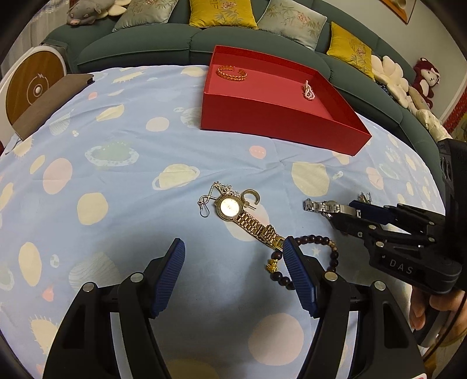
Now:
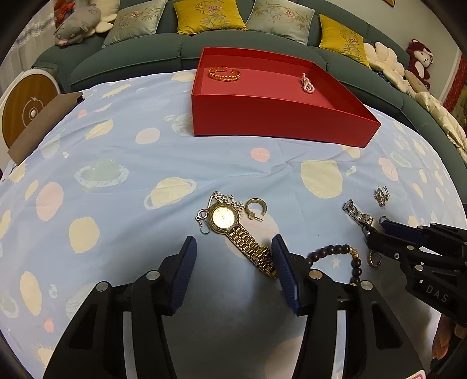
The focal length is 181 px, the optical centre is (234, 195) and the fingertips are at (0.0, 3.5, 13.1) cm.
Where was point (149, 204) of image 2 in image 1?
[156, 185]
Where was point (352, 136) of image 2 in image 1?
[343, 144]
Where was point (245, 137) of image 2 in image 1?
[246, 135]
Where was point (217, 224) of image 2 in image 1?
[225, 212]
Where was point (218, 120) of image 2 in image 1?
[224, 117]
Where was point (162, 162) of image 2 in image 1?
[170, 150]
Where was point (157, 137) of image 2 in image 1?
[166, 126]
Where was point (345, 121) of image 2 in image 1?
[338, 130]
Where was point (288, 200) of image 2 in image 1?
[279, 194]
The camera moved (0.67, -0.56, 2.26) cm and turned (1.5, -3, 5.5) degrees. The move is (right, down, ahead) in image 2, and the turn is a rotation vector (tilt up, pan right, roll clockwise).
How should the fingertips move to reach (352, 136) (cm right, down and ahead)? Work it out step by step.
Same point in image 1: (343, 144)
Lens distortion: too large to triangulate
Estimated depth ≈ 19.2 cm
Right of the camera ≈ 15.4 cm
Down from the camera ≈ -7.9 cm
Offset = (right, down, depth) − fingertips = (15.4, -7.9, 19.2) − (0.0, 3.5, 13.1) = (15.4, -11.4, 6.1) cm
Between the fingers? no
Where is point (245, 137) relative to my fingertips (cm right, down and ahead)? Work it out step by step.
Same point in image 1: (246, 135)
Lens distortion: small
With the camera's turn undone = (246, 135) rotated by (-1.5, 3, -5.5) degrees = (250, 139)
Shift in x = 250 − 245 = 5 px, too small to triangulate
Estimated depth ≈ 18.9 cm
Right of the camera ≈ 1.2 cm
Down from the camera ≈ -6.3 cm
Offset = (right, down, depth) − fingertips = (1.2, -6.3, 18.9) − (0.0, 3.5, 13.1) = (1.2, -9.8, 5.8) cm
Between the fingers? no
